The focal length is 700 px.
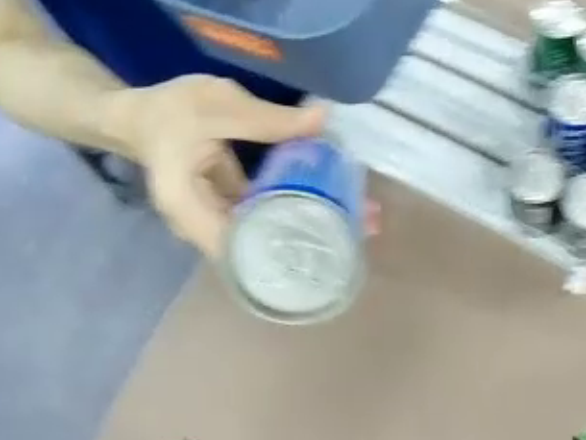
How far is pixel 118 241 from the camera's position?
1880 millimetres

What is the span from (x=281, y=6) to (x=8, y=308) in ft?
5.47

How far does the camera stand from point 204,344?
75.2 centimetres

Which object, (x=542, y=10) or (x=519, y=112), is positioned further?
(x=519, y=112)

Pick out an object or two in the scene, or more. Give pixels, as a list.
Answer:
- raised can (294, 241)

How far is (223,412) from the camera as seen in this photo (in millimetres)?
723

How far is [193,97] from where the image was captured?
15.70 inches

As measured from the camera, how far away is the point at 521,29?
755 millimetres

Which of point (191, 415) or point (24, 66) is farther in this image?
point (191, 415)

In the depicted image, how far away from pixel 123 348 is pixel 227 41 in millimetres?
1433

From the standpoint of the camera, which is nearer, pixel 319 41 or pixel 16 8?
pixel 319 41

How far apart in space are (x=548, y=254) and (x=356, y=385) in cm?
23.7

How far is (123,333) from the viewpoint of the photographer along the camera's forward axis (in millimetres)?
1789

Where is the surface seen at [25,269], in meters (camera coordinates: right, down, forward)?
(-0.791, 0.142, 1.941)

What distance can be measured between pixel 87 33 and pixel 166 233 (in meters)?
1.19

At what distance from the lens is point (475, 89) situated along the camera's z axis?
74.5 cm

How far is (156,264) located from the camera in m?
1.82

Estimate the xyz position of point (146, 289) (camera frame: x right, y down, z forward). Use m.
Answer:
(-0.390, 0.181, 1.810)
